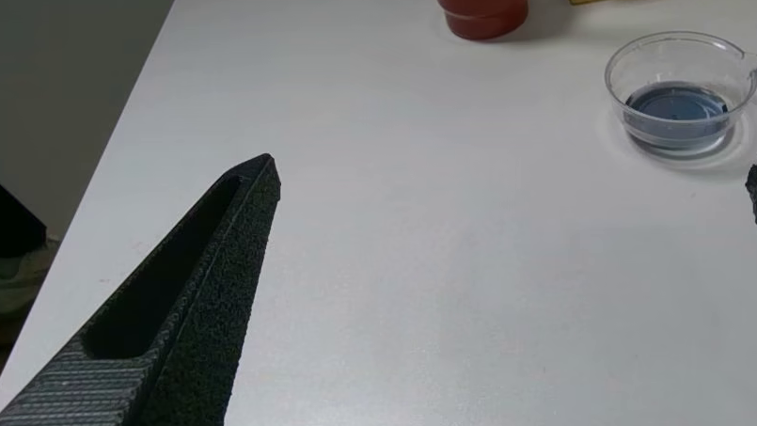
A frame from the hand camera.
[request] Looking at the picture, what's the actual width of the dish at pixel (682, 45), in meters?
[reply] 0.089 meters, roughly.
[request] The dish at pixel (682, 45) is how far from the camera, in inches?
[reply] Roughly 16.4 inches.
